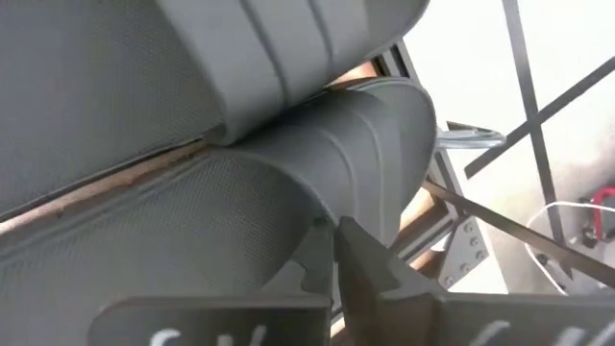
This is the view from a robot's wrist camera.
How far into the scene is the point at (x=500, y=86), counting from the camera in m? Leave out the unit.
=> 1.353
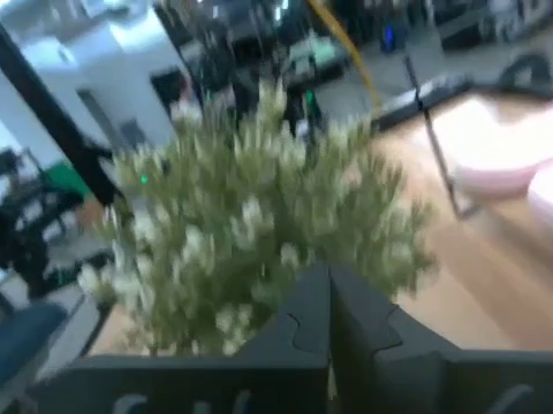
How far into the scene is the point at (x=505, y=173), counting from the camera in m? Leave out the unit.
=> 0.290
